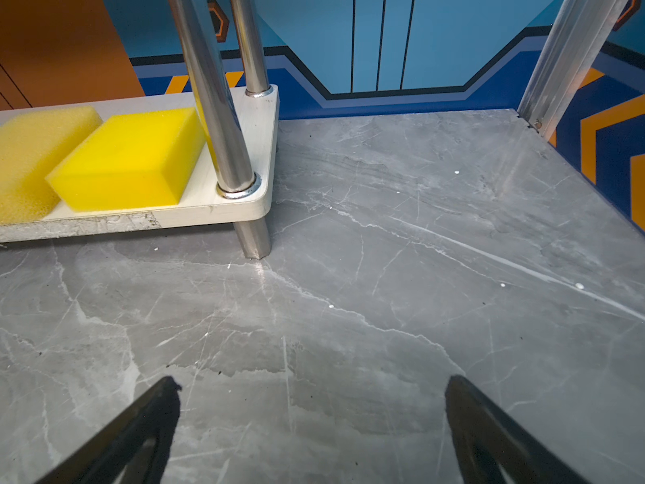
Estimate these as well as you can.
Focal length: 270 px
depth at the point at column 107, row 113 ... 27.7 cm
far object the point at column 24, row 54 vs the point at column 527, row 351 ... the point at column 24, row 54
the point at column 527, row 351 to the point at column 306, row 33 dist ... 40.0 cm
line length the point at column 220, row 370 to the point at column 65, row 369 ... 10.6 cm
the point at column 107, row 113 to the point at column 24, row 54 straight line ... 25.7 cm
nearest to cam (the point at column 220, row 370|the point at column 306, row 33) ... the point at column 220, row 370
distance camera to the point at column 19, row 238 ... 17.7 cm
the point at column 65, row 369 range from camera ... 17.4 cm
